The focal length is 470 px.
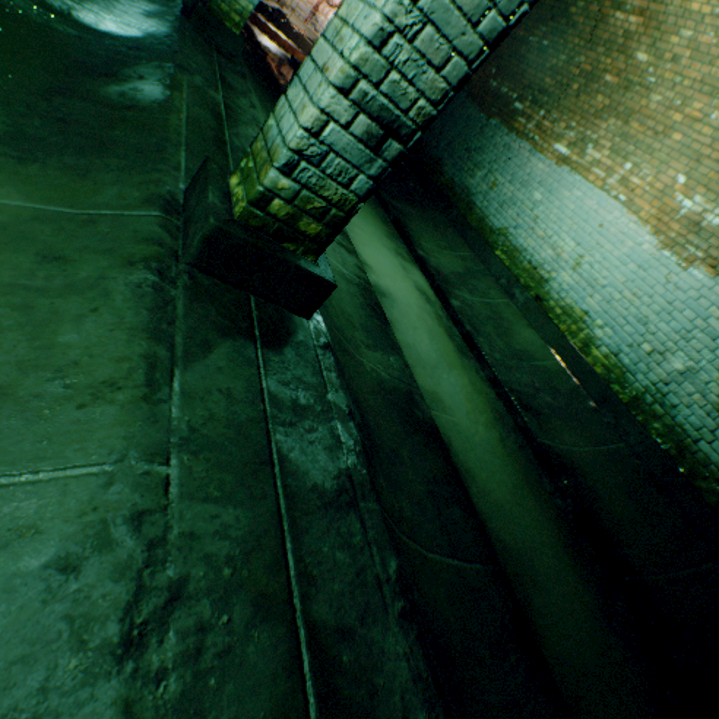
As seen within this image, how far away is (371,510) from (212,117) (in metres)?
3.12

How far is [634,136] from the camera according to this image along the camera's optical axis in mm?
6014

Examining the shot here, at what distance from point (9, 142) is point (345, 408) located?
197 cm

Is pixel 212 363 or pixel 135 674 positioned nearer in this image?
pixel 135 674

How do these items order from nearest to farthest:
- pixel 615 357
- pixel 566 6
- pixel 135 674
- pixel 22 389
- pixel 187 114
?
pixel 135 674
pixel 22 389
pixel 187 114
pixel 615 357
pixel 566 6

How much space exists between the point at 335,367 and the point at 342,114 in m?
1.04

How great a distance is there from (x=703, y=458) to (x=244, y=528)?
16.5 ft

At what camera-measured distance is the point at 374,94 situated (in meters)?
1.66

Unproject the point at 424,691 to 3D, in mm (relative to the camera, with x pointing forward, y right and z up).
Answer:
(1287, 172, -856)

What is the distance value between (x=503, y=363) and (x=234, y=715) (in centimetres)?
483

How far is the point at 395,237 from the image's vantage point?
22.3 feet

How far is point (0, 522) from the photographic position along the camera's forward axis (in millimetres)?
1035

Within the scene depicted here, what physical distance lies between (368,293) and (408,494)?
7.03ft

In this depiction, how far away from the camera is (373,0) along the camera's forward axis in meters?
1.53

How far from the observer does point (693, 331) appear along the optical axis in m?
4.96

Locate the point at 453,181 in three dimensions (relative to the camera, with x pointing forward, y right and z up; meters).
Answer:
(8.76, 1.84, 3.47)

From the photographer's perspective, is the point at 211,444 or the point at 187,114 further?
the point at 187,114

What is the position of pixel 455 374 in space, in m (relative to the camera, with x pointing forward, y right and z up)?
(4.48, 0.92, -0.13)

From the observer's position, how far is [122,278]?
166 centimetres

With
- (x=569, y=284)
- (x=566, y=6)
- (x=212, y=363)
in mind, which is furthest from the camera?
(x=566, y=6)

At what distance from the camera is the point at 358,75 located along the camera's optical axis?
1597mm

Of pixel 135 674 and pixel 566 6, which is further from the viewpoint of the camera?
pixel 566 6

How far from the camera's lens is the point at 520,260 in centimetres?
700
